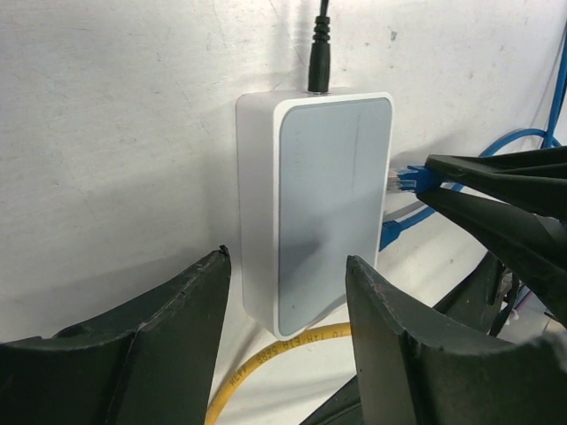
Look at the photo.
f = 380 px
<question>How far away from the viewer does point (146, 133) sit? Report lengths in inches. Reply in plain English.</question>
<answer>Somewhere near 4.9 inches.</answer>
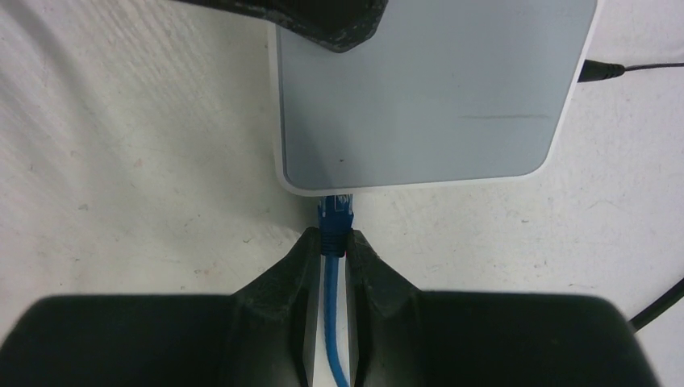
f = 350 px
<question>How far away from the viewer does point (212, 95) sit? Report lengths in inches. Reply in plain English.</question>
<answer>Somewhere near 4.6 inches.</answer>
